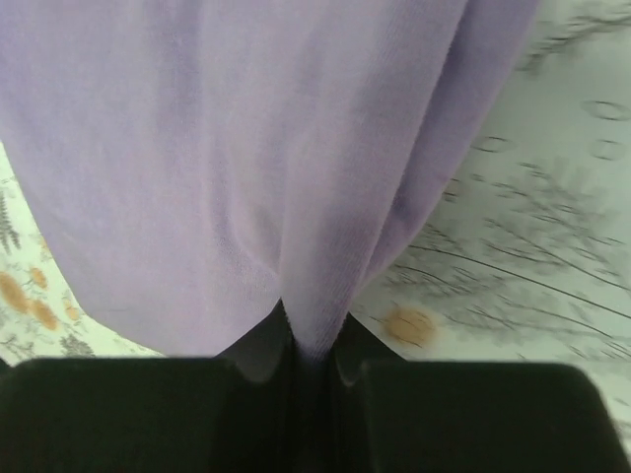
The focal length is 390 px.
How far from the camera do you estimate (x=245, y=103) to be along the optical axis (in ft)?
0.419

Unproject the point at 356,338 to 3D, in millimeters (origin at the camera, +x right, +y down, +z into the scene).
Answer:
(10, 23, 91)

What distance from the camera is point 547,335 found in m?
0.143

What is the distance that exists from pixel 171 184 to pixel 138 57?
5.1cm

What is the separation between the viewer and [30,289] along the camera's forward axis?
310 millimetres

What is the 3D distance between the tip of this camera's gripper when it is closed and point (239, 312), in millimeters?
38

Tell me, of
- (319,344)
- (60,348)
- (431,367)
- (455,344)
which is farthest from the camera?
(60,348)

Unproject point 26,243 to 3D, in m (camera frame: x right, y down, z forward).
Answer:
(-0.216, 0.002, 0.286)

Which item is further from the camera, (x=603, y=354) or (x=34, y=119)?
(x=34, y=119)

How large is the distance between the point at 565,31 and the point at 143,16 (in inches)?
5.60

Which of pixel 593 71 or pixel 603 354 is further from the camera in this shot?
pixel 603 354

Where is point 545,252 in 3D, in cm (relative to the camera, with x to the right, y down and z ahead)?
(7.9, 0.4, 13.2)

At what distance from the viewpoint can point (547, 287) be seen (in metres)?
0.136

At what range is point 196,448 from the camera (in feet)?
0.099

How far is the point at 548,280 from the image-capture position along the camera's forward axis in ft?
0.443

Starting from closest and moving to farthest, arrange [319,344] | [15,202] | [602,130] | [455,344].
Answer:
[319,344]
[602,130]
[455,344]
[15,202]

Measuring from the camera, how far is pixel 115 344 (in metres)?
0.283

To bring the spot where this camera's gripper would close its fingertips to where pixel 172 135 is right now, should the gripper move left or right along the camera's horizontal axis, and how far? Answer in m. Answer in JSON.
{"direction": "left", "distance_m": 0.057}

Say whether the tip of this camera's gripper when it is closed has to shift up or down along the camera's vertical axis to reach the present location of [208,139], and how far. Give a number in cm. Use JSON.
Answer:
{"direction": "up", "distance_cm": 5.7}

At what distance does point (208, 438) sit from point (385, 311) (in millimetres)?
145

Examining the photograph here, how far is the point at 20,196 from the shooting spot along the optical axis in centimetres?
26.4

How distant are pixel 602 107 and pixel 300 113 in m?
0.088

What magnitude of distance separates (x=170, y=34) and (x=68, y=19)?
0.060 metres

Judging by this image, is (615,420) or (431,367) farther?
(615,420)

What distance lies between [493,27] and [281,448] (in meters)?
0.109

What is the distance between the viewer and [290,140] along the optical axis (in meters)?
0.116

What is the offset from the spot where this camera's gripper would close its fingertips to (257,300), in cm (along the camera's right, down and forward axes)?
(-2.2, 0.5, 0.7)
